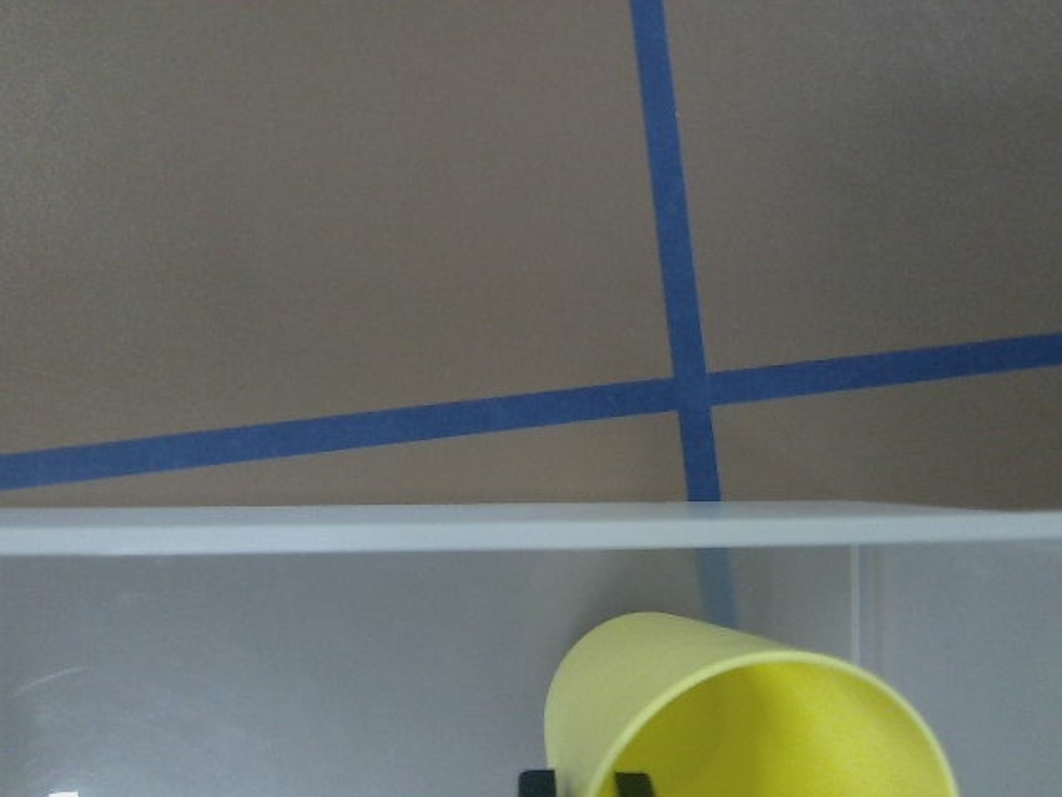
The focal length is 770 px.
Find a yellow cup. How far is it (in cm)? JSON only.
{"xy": [714, 709], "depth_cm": 21.4}
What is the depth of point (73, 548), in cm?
21.5
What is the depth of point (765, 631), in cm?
22.9
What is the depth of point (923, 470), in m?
0.235
